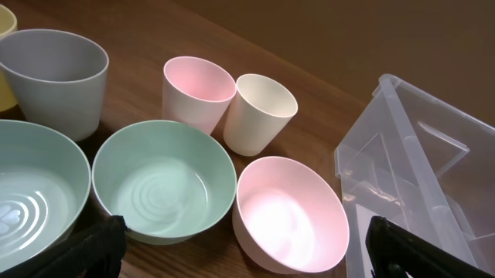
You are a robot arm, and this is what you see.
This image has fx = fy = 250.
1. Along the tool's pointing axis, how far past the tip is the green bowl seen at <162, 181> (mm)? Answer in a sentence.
Moving straight along its axis, the tool tip reaches the level of the green bowl seen at <162, 181> after 136 mm.
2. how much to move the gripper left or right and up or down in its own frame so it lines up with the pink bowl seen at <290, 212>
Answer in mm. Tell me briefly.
Move the gripper 48 mm right and 127 mm down.
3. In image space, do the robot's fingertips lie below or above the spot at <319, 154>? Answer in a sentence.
In the picture, the robot's fingertips are below the spot at <319, 154>.
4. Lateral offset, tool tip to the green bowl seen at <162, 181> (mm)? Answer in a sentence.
Laterally, the green bowl seen at <162, 181> lies away from the gripper tips by 87 mm left.
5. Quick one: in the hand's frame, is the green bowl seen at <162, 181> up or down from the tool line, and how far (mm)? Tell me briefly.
It's 77 mm down.
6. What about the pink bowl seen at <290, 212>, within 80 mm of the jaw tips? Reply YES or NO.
NO
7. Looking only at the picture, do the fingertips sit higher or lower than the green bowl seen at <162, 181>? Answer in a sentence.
In the picture, the fingertips appear lower than the green bowl seen at <162, 181>.
